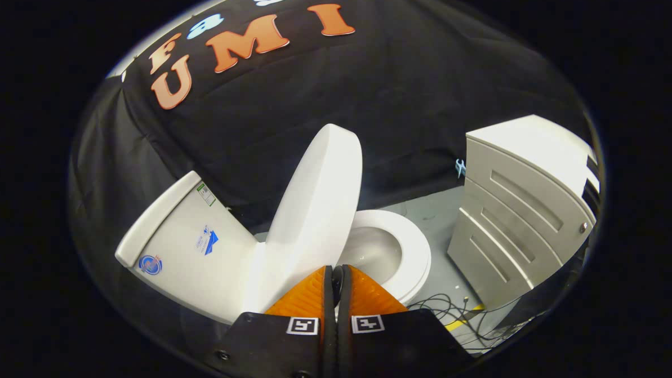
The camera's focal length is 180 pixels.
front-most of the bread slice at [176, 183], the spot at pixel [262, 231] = Bread slice not visible
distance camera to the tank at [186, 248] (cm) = 29
